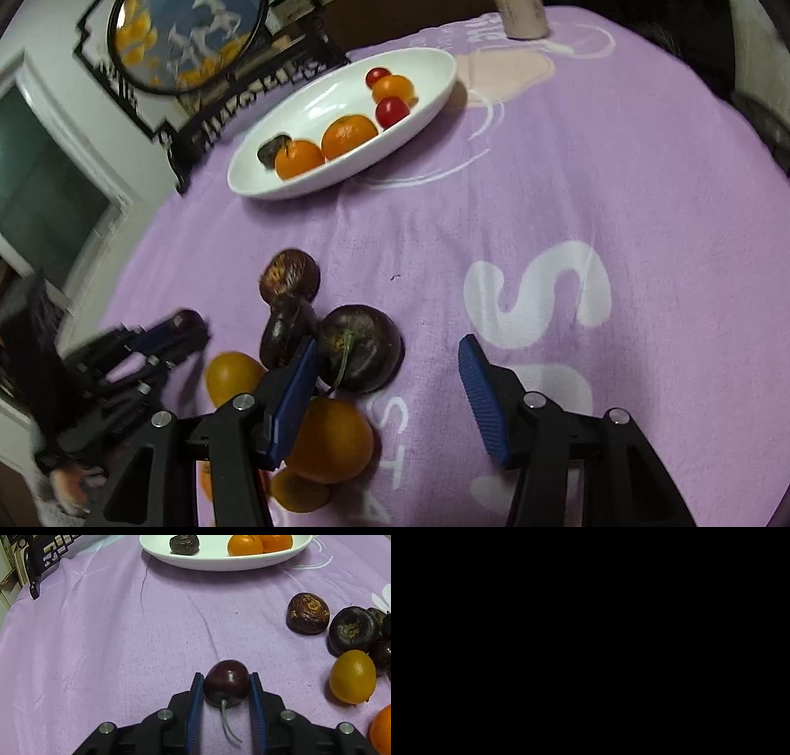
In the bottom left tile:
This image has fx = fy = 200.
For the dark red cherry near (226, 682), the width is 0.026 metres.
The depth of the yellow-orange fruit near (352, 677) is 0.101 metres.
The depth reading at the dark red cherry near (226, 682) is 0.105 metres.
